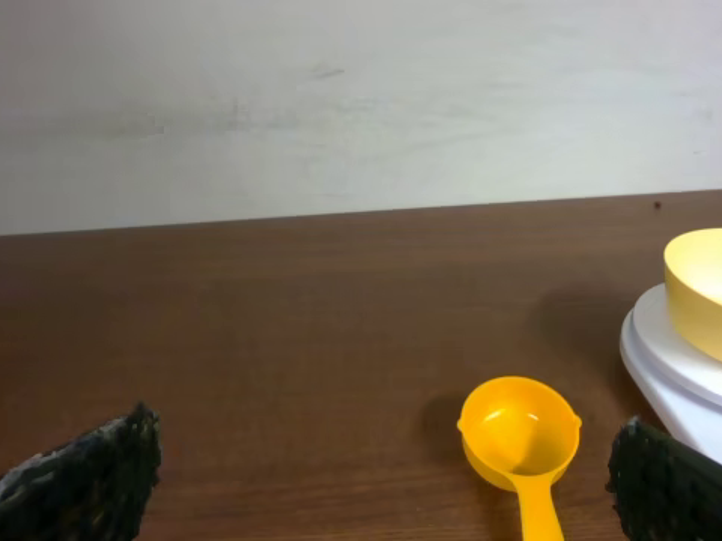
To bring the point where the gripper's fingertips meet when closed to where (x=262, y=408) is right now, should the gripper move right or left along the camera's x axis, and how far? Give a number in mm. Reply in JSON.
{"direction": "left", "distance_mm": 73}

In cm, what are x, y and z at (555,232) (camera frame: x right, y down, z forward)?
(21.9, -4.3, 53.5)

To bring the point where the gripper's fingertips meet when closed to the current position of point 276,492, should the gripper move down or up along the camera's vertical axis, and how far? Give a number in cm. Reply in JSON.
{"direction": "down", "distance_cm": 9.4}

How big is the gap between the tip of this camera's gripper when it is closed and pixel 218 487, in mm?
234

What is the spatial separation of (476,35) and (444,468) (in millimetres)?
447

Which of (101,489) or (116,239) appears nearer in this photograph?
(101,489)

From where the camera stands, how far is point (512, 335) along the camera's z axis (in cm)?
38.4

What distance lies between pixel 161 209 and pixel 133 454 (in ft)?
1.94

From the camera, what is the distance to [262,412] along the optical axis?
33.8cm

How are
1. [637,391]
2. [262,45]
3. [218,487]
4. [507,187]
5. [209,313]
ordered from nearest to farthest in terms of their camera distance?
[218,487] < [637,391] < [209,313] < [262,45] < [507,187]

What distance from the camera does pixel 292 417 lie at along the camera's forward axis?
1.091 ft

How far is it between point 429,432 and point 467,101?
395mm

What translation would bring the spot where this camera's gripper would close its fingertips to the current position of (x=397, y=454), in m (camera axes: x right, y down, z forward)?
(0.017, 0.079, 0.202)

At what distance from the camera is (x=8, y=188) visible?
24.42 inches

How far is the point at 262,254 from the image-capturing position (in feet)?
1.79

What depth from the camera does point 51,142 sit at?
0.59 meters

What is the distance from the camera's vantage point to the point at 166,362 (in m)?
0.40

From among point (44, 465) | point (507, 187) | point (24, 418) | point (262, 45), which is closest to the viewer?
point (44, 465)

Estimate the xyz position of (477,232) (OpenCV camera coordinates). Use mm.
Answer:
(133, -44, 551)

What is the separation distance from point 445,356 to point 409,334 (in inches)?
1.57

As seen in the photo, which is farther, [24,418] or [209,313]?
[209,313]

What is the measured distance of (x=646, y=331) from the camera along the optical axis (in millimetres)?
318

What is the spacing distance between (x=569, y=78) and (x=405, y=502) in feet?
1.60

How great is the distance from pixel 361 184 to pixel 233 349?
0.29 metres

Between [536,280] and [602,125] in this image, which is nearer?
[536,280]

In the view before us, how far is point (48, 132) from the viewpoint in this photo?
585mm

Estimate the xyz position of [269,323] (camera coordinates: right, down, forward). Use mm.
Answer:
(-78, 46, 428)
